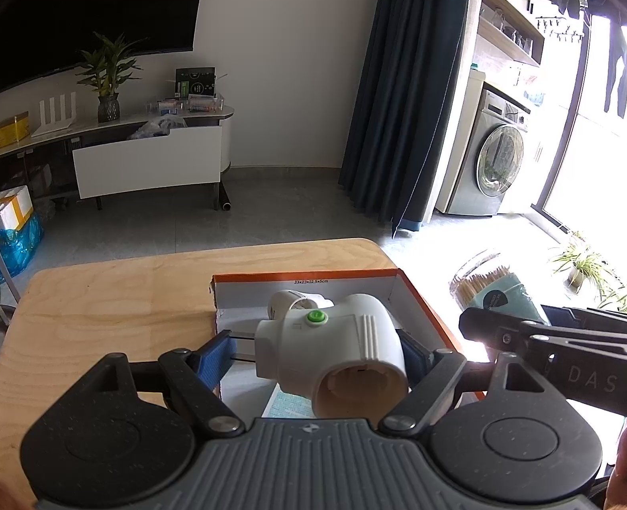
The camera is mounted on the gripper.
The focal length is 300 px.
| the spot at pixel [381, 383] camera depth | 0.11 m |
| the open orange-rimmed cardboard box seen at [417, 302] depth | 0.33 m |
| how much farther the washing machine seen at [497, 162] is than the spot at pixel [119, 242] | 0.50 m |
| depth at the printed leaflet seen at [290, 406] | 0.22 m |
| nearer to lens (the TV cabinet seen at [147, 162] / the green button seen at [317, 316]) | the green button |
